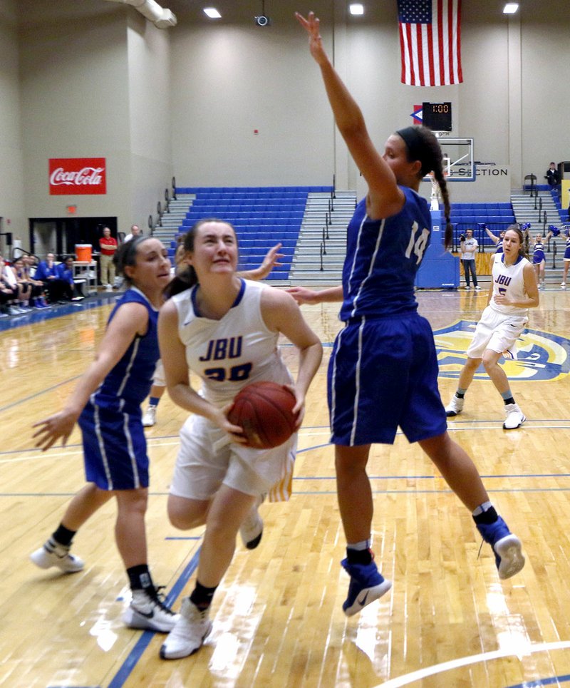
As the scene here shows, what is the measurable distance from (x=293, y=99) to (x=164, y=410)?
69.4 ft

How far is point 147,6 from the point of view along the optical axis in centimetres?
2302

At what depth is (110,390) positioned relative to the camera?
3.15 m

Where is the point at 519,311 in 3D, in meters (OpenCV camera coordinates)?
(1.80, -0.25, 6.53)

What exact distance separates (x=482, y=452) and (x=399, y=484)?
3.12 feet

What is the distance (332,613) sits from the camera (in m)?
3.14

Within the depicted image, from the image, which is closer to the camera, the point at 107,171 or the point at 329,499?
the point at 329,499

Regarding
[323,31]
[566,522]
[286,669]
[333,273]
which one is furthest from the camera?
[323,31]

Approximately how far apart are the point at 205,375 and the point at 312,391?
5209 millimetres

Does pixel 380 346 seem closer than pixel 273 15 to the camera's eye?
Yes

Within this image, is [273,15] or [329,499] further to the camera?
[273,15]

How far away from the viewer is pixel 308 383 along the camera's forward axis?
283 centimetres

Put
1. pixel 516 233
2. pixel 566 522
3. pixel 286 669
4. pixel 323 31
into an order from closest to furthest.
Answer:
pixel 286 669 < pixel 566 522 < pixel 516 233 < pixel 323 31

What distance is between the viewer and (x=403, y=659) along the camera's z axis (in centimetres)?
275

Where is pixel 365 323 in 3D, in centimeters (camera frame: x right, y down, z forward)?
(28, -7, 292)

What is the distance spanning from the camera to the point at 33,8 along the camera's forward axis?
75.3 ft

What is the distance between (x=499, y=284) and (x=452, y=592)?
12.1 ft

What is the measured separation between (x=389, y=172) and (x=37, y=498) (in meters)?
2.95

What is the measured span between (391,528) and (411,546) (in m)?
0.26

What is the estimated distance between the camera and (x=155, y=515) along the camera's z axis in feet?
14.1

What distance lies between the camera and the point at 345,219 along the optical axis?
81.9 ft

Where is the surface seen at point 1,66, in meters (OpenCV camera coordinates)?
(-7.28, -7.13, 21.91)

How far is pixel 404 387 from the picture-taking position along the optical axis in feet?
9.55
